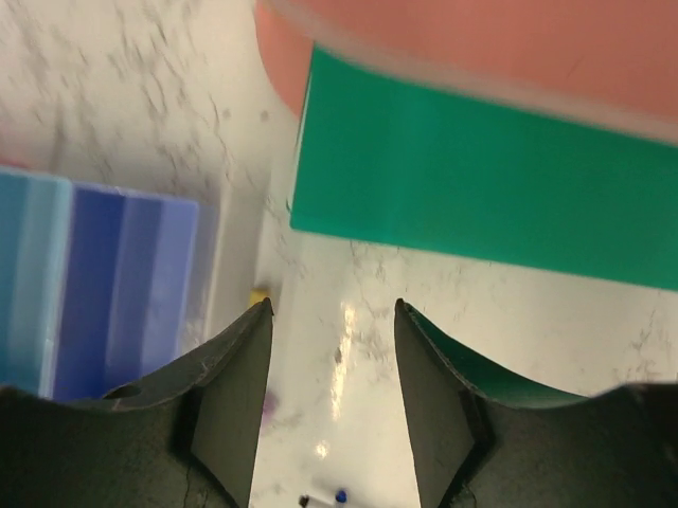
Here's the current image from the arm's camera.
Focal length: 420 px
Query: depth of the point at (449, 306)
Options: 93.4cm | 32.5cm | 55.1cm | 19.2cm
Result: 32.5cm
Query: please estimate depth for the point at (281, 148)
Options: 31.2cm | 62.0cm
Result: 31.2cm
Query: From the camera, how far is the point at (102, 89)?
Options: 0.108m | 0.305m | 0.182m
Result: 0.305m
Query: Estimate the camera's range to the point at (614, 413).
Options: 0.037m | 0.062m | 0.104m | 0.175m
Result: 0.037m
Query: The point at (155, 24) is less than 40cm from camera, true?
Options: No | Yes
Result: Yes
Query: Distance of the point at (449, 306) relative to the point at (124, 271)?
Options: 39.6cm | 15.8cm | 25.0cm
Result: 25.0cm
